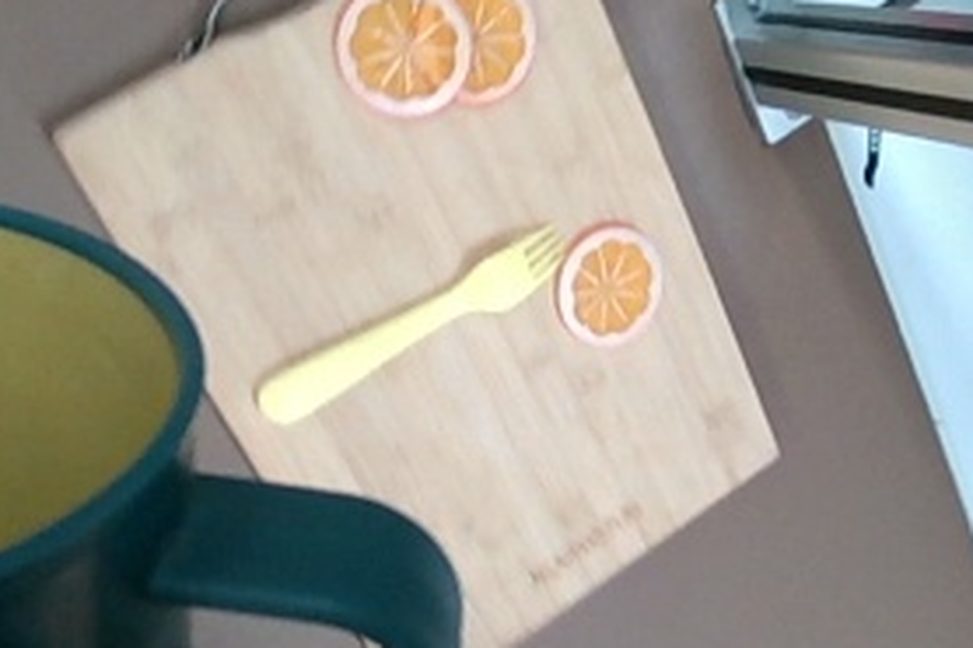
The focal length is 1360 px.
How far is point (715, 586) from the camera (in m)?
0.76
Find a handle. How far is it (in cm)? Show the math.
Location: (351, 359)
Edge pixels: (265, 409), (460, 292)
Apparent span = √((460 − 265)² + (409 − 292)²) = 227 px
Physical span ≈ 10.2 cm
Distance = focal length × physical span / apparent span = 1360 × 10.2 / 227 = 61.1 cm
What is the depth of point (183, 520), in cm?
12.0
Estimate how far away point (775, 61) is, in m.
0.63
